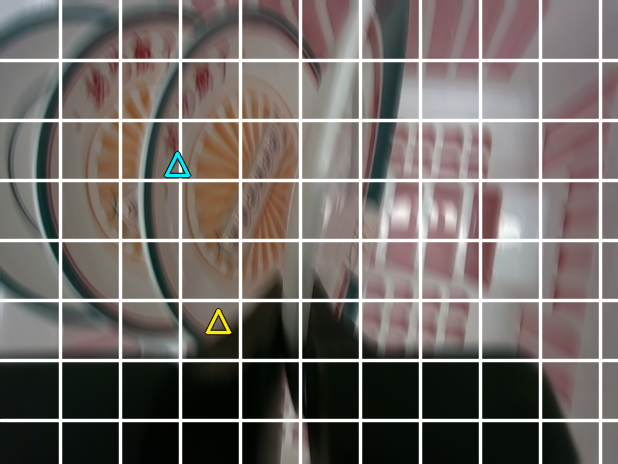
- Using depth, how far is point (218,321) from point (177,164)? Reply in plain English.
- Between point (218,321) and point (177,164), the distance is 7.7 cm.
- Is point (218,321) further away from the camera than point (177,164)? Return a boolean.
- True
